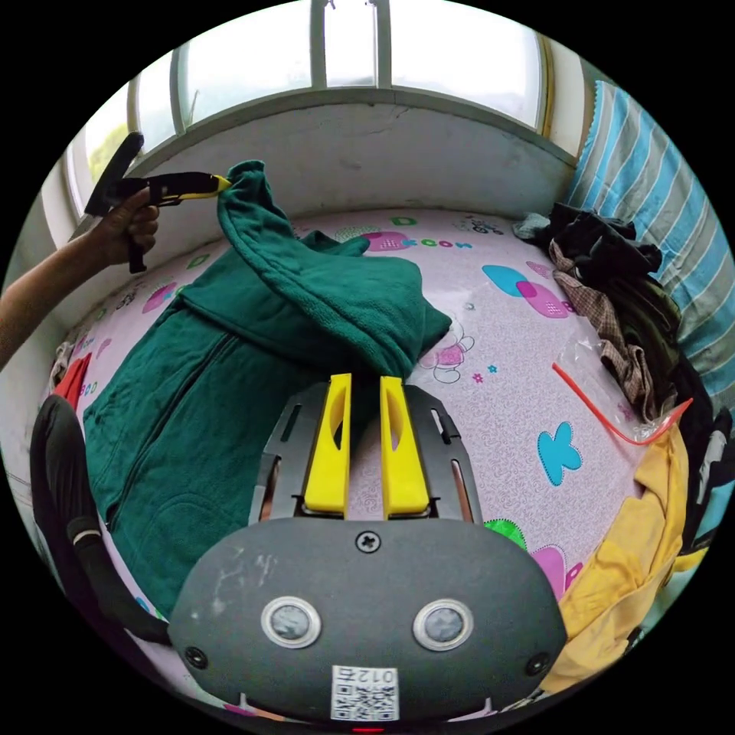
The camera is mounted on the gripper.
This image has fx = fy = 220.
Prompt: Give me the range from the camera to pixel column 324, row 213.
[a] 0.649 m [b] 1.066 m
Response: a

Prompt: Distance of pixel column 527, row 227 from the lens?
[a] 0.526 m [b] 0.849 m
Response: a

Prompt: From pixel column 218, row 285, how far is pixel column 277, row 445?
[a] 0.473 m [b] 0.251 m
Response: a

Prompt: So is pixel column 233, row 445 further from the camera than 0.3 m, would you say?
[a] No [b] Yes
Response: a

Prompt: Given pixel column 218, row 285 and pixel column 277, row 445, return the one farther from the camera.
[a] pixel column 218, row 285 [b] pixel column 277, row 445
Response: a

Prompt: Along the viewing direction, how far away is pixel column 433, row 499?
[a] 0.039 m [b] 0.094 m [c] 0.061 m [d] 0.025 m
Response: c

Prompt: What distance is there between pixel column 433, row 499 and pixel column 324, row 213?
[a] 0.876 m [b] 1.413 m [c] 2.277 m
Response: a

